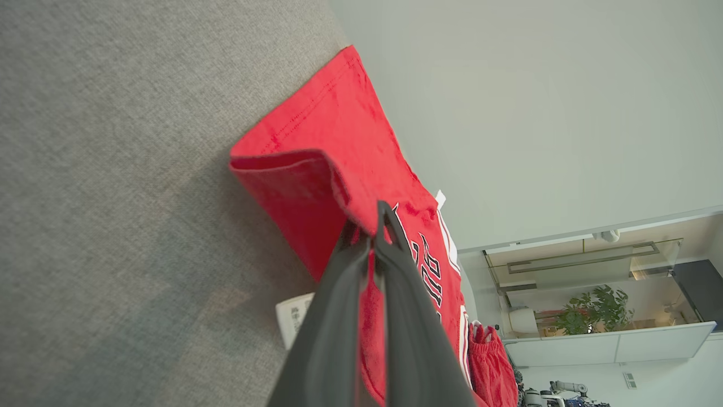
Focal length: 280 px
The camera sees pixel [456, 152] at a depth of 29.3 inches.
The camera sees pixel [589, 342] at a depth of 119.0 inches.
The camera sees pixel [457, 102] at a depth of 25.8 inches.
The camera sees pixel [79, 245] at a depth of 3.3 inches.
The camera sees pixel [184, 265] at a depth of 4.3 inches.
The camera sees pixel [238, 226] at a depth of 5.2 inches.
